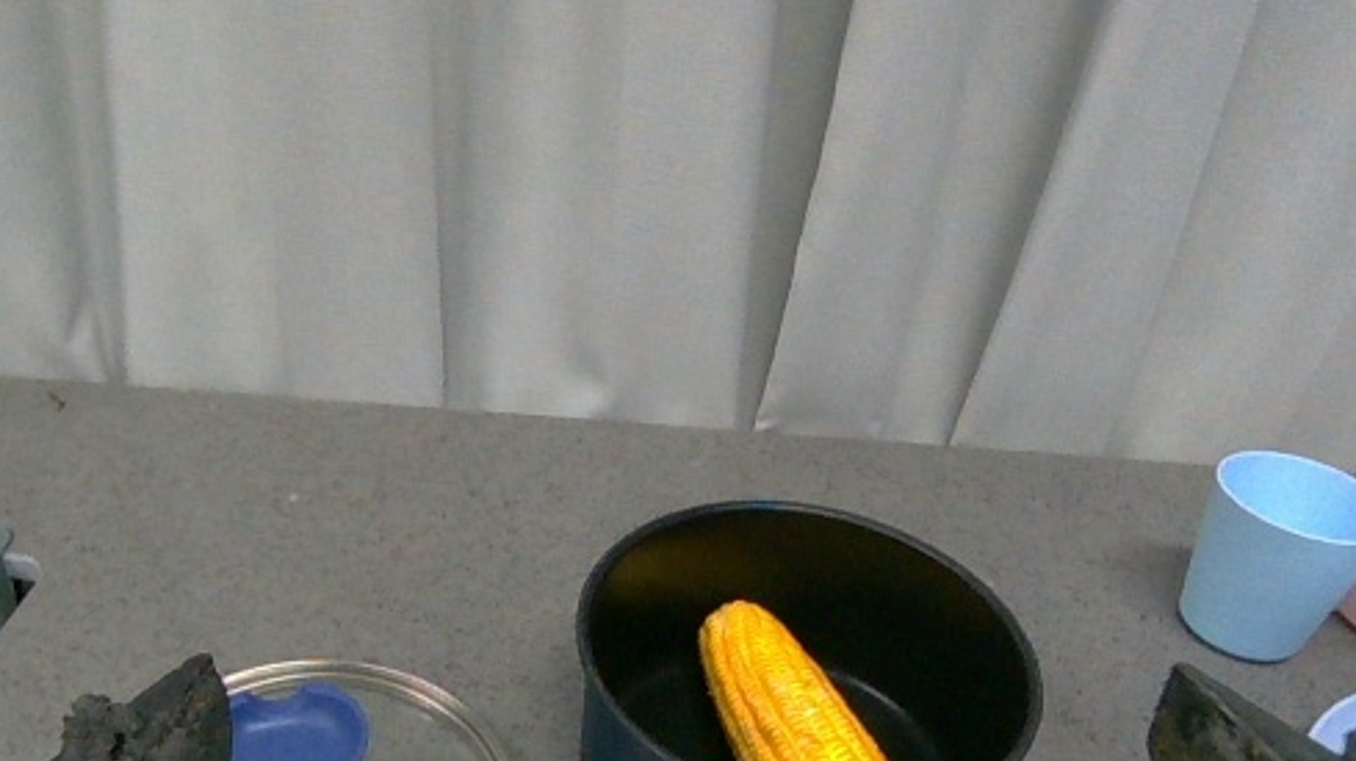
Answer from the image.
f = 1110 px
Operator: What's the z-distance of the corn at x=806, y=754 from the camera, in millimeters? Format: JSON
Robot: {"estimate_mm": 396}
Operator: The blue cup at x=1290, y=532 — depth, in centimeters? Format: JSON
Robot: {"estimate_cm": 50.1}
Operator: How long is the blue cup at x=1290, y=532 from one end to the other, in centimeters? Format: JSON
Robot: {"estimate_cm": 10.4}
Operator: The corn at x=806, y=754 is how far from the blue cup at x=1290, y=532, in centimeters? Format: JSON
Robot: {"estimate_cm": 27.6}
